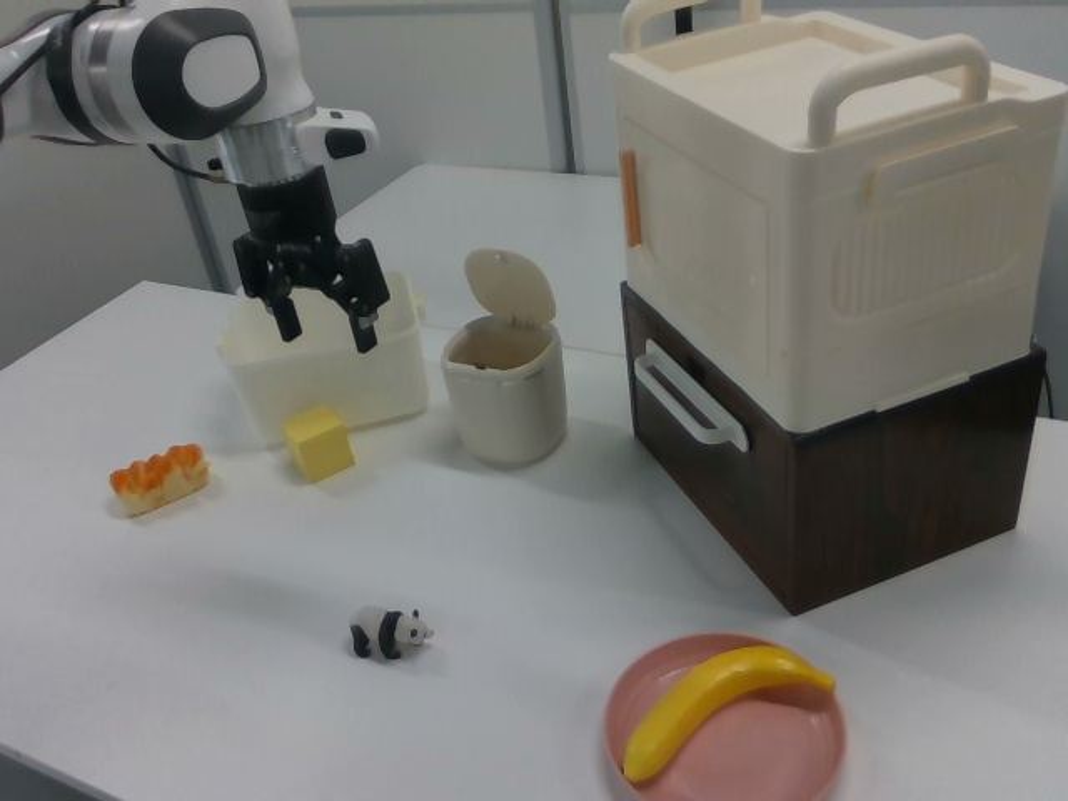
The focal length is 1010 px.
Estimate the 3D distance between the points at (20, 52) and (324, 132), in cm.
22.1
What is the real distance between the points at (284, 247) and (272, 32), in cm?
18.6
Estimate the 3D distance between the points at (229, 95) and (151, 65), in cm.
5.9
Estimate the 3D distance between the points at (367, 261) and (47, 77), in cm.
27.2
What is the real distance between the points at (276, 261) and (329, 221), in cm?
6.4
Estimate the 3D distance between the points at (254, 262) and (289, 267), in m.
0.049
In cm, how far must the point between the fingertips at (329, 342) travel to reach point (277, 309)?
5.6
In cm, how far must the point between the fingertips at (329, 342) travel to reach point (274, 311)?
5.8
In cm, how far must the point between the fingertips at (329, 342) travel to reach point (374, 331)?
5.9
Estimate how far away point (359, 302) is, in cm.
87.0
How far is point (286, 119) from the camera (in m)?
0.796
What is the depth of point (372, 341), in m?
0.901
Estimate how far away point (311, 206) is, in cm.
84.1
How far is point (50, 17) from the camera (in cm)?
74.5
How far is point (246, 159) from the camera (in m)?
0.804
